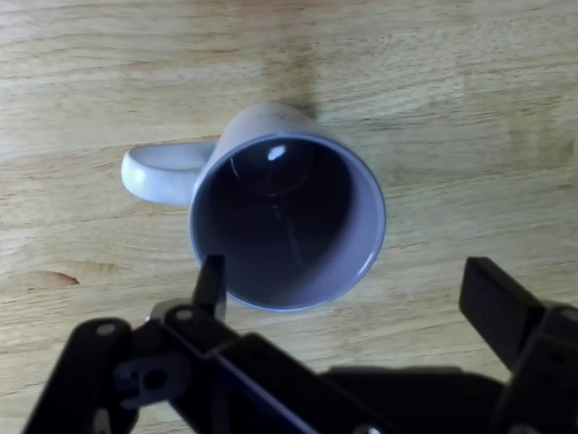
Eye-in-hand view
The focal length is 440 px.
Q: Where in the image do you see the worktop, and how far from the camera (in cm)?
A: (478,109), 30.9 centimetres
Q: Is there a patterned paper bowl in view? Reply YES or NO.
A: NO
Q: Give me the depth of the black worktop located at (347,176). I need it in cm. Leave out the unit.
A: Not in view
